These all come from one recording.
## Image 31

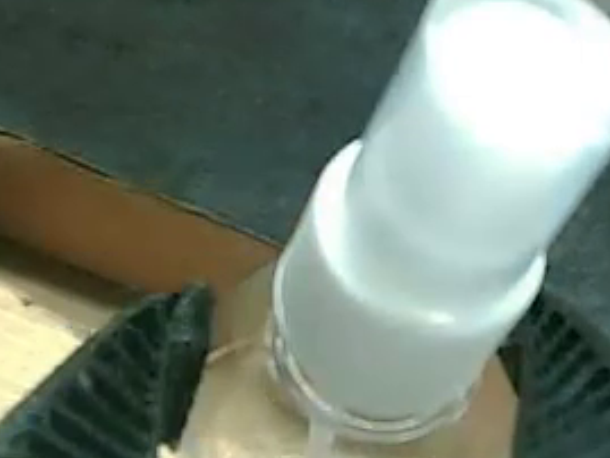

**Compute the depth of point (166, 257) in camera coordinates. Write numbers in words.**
twenty-four centimetres

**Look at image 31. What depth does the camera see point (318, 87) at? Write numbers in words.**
twenty-nine centimetres

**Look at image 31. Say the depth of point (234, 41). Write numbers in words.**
thirty centimetres

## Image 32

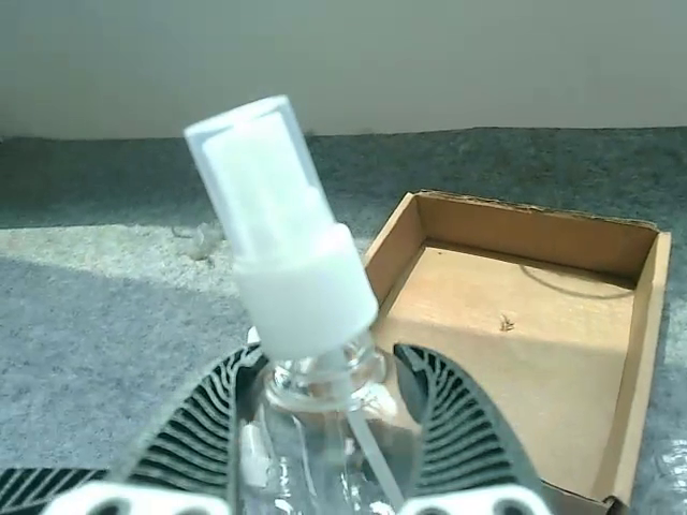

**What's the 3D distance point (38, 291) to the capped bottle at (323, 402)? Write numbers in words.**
forty centimetres

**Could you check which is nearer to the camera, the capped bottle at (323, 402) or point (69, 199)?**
the capped bottle at (323, 402)

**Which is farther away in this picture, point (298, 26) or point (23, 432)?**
point (298, 26)

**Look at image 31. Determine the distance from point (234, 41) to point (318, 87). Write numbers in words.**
three centimetres

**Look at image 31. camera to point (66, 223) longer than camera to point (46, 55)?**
no

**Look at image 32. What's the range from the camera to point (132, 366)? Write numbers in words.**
thirty-three centimetres

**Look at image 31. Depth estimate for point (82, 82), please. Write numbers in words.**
twenty-eight centimetres

